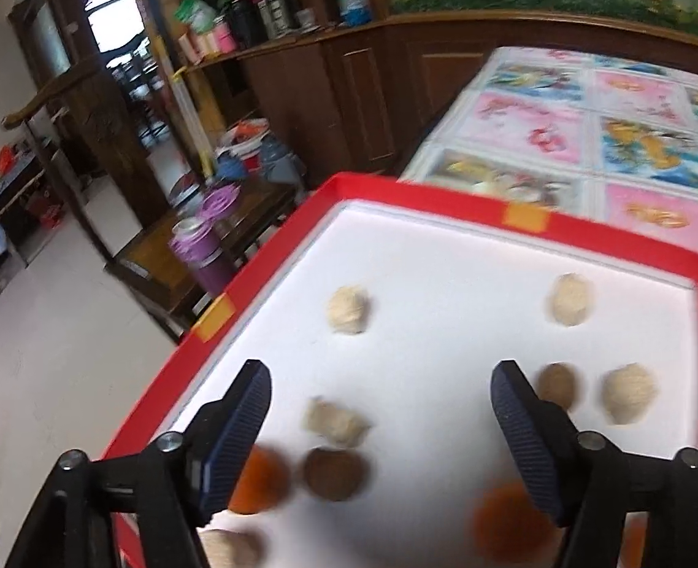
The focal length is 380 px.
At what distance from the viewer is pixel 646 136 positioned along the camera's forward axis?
28.4cm

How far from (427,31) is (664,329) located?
1333mm

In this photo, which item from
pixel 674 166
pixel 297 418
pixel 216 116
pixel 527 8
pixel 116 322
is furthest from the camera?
pixel 216 116

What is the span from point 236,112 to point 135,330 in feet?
4.122

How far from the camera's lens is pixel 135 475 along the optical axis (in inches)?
2.74

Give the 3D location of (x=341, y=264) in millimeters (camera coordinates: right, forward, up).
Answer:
(-5, 240, 12)

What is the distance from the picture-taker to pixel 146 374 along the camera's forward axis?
4.044 feet

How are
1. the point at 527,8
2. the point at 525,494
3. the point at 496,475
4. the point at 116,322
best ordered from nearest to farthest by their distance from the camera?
the point at 525,494 → the point at 496,475 → the point at 527,8 → the point at 116,322

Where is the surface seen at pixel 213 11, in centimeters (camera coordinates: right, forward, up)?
(-67.6, 136.6, 126.5)

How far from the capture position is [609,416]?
13.7cm

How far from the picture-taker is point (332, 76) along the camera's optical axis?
128.4 cm

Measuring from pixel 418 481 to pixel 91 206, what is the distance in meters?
3.555

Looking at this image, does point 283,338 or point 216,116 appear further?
point 216,116

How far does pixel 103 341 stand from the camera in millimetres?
1432

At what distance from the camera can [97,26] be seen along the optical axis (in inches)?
106.27

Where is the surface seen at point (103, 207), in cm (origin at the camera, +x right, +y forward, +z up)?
(-200.9, 256.9, 58.2)

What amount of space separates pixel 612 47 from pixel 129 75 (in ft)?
12.990

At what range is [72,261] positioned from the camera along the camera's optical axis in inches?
82.47

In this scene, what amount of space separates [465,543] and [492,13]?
1350 mm

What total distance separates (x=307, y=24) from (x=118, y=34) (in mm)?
3311

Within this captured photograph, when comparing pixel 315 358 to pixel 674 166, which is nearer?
pixel 315 358

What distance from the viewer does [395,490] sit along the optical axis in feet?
0.467

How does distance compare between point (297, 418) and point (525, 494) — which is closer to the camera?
point (525, 494)
